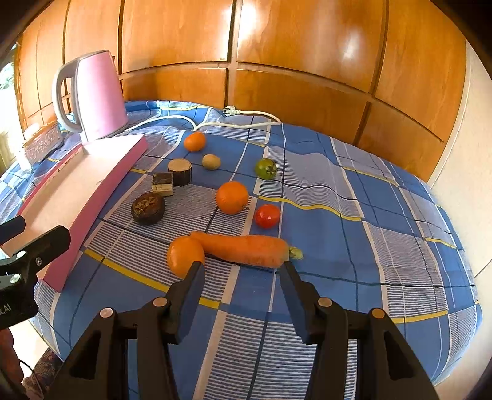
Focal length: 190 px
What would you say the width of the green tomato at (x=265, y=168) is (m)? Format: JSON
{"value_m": 0.034}
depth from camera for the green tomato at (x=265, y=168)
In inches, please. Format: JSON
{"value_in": 10.8}
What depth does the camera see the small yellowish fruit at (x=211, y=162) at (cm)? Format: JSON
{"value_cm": 28.3}
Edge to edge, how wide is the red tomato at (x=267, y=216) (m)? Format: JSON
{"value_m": 0.029}
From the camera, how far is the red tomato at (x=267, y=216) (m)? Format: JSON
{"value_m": 0.207}
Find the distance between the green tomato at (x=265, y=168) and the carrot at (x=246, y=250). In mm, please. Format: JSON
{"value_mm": 148}
